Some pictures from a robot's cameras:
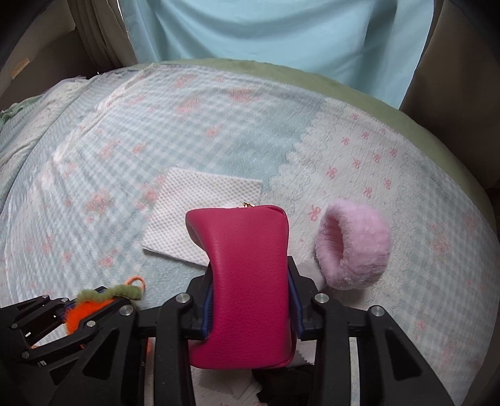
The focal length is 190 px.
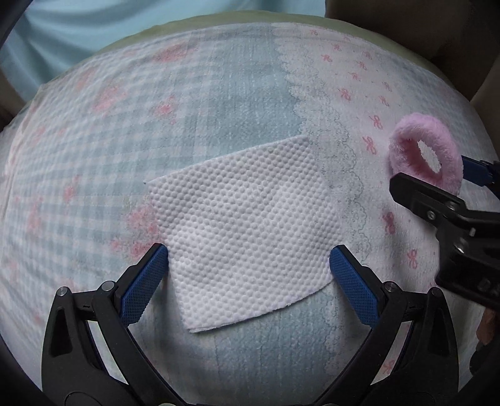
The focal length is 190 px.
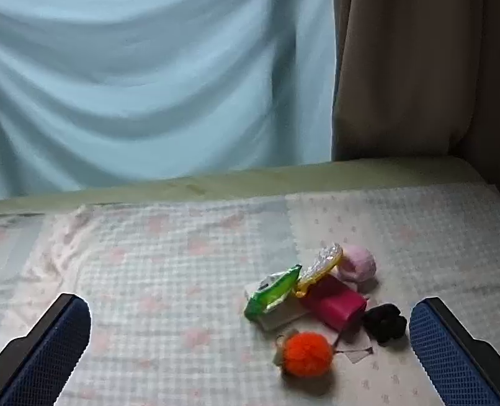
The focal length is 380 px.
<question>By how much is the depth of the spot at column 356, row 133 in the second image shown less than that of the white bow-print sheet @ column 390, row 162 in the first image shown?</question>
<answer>2.8in</answer>
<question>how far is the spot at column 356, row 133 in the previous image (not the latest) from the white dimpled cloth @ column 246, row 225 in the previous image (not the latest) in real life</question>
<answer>4.3in</answer>
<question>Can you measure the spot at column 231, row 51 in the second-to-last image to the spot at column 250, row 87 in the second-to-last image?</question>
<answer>2.8in</answer>
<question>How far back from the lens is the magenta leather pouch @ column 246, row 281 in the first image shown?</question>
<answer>3.4in</answer>
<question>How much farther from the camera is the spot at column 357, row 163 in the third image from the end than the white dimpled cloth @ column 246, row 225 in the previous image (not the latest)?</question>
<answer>3.9in</answer>
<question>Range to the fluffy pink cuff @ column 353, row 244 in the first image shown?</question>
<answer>4.6in</answer>
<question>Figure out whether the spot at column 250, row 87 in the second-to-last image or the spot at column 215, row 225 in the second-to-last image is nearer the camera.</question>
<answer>the spot at column 215, row 225 in the second-to-last image</answer>
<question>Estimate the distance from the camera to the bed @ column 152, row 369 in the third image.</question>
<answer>21.7in</answer>
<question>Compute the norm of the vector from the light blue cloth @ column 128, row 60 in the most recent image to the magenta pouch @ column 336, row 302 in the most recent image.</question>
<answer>31.6in</answer>
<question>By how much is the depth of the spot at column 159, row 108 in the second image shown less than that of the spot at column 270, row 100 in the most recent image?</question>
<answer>36.8in</answer>
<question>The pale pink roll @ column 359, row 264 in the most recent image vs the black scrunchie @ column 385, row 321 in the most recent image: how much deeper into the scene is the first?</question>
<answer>3.3in</answer>
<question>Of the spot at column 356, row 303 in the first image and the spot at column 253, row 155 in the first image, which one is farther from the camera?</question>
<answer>the spot at column 253, row 155 in the first image</answer>
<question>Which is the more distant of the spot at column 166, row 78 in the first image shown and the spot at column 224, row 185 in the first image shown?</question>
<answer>the spot at column 166, row 78 in the first image shown</answer>
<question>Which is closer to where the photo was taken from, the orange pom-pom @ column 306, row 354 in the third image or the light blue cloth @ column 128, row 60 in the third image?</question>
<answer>the orange pom-pom</answer>
